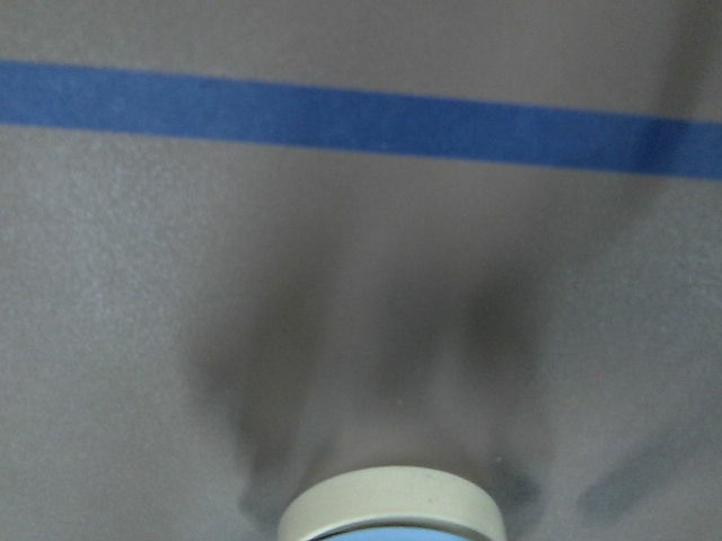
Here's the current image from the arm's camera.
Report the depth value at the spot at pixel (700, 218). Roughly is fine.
Looks like 105 millimetres.
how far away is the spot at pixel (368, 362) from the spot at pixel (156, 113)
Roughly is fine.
approx 70 millimetres
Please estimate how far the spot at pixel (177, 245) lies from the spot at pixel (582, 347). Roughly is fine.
The distance is about 94 millimetres.
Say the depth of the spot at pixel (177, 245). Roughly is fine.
It's roughly 106 millimetres from the lens.
